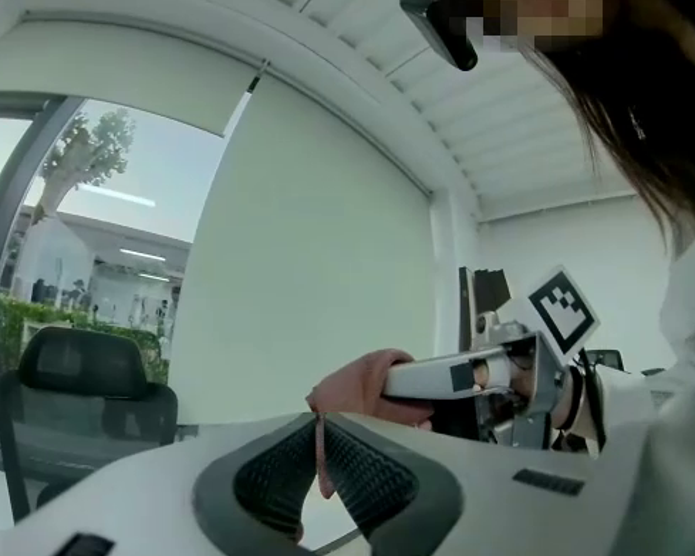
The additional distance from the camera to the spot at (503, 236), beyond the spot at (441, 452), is 242.1 cm.
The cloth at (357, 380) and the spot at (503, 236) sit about 311.4 cm from each other.
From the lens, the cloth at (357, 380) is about 15.7 cm away.
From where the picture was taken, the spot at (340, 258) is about 111.6 cm away.
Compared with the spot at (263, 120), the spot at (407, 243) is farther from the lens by 66.0 cm.
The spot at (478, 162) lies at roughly 201.8 cm from the camera.
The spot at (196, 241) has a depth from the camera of 66.7 cm.
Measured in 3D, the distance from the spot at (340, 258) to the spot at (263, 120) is 82.3 cm.
